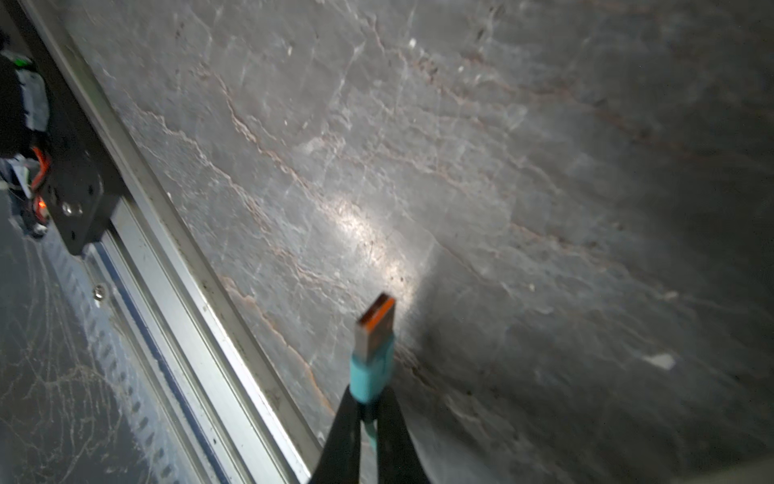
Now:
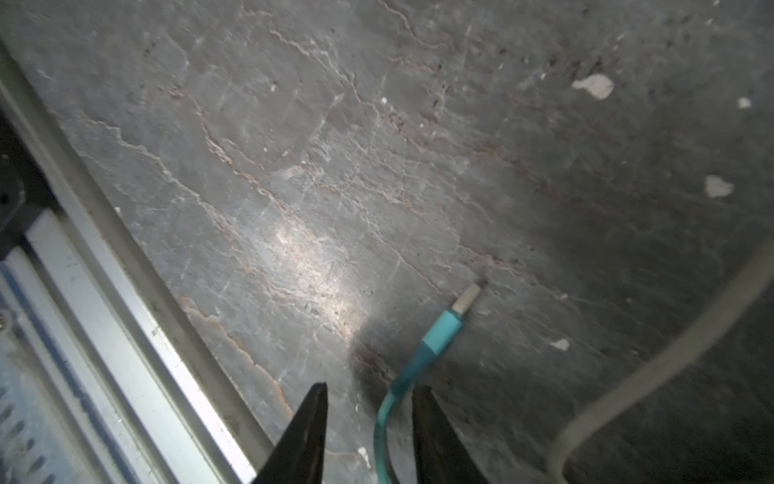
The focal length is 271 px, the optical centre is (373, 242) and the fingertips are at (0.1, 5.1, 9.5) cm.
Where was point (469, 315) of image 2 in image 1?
[522, 313]
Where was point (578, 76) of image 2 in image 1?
out of view
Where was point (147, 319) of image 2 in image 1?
[199, 296]
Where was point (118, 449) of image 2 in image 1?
[187, 405]
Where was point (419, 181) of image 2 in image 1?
[458, 143]
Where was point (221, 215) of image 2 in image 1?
[250, 196]
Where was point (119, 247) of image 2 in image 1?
[174, 229]
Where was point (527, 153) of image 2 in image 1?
[620, 87]
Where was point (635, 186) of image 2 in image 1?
out of view
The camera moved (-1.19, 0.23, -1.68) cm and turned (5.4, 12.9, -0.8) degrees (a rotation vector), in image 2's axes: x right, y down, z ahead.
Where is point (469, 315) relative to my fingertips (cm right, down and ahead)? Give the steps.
In image 1: (522, 313)
Lens distortion: small
With the camera's turn undone = (522, 313) rotated by (-5.4, -12.9, 0.8) degrees = (452, 335)
Shift in y = 335 - 315 = 20 px
Pixels from centre = 335 - 242 = 93 px
Depth = (focal length * move down - pixels from centre * move ahead) / shift = (271 * 0.23 - 93 * (-1.68)) / 20 = (62.33 - (-156.24)) / 20 = 218.57 / 20 = 10.9 cm
Right of the camera = (x - centre x) * depth / focal length = (469 - 373) * 10.9 / 271 = 3.9 cm
Down from the camera = (y - centre y) * depth / focal length = (315 - 242) * 10.9 / 271 = 2.9 cm
From the fingertips = (right, down, depth) - fingertips = (3.9, 2.9, 10.9) - (0.1, 5.1, 9.5) = (3.8, -2.2, 1.4) cm
Would closing now pinch that exact spot? no
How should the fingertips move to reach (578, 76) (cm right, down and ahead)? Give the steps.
In image 1: out of view, so can't triangulate
Depth by eye: about 10.0 cm
Right of the camera: about 7.6 cm
Down from the camera: about -5.7 cm
From the fingertips = (right, down, depth) - fingertips = (7.6, -5.7, 10.0) - (0.1, 5.1, 9.5) = (7.5, -10.8, 0.5) cm
Would closing now pinch that exact spot? no
